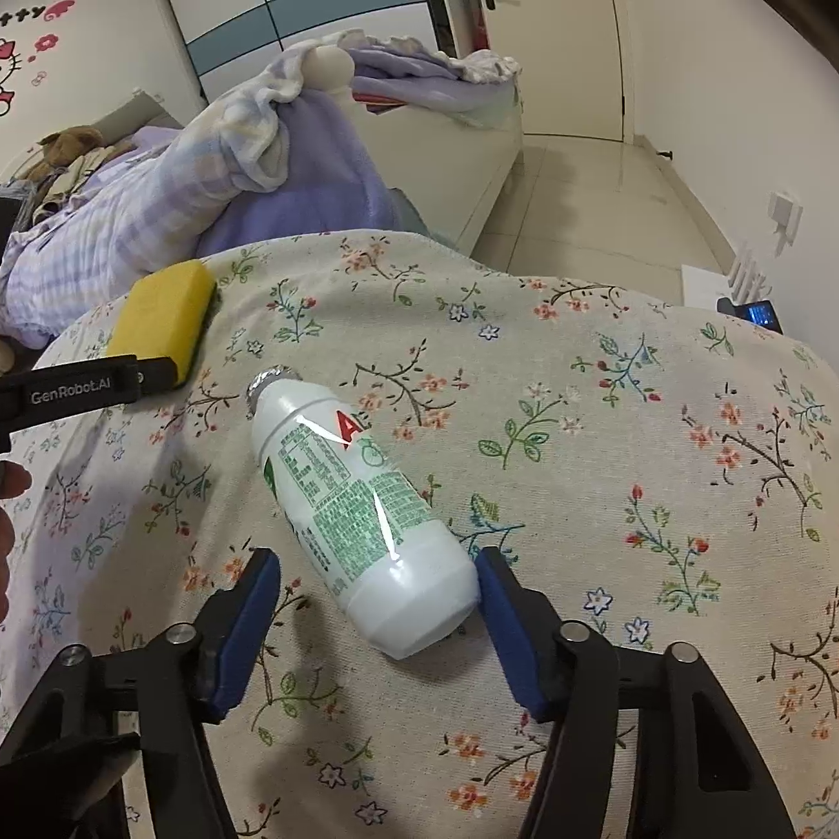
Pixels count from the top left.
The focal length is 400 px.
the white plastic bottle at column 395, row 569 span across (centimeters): 3.6
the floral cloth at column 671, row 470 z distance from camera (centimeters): 12.3
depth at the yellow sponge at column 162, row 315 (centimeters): 19.8
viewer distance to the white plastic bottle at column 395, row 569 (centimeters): 9.9
